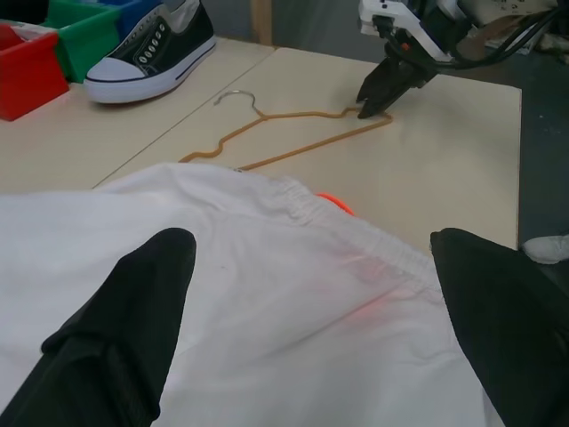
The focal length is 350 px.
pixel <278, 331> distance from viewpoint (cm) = 23.1
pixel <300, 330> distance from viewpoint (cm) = 23.3
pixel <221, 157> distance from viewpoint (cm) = 38.6
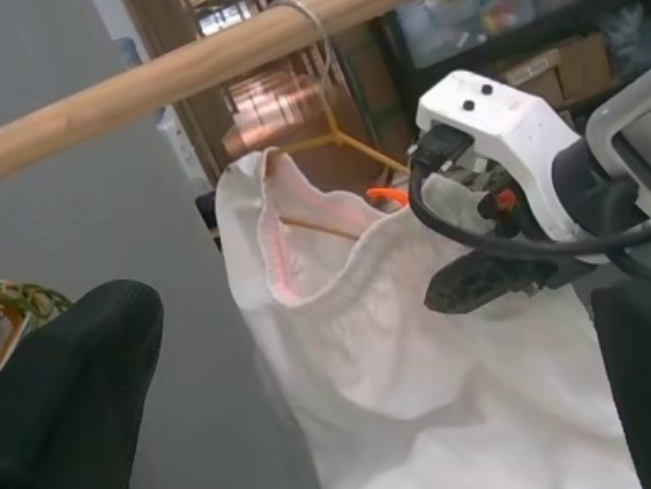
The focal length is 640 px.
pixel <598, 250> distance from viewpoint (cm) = 24.5
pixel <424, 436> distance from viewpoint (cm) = 41.6
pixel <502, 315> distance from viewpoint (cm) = 37.2
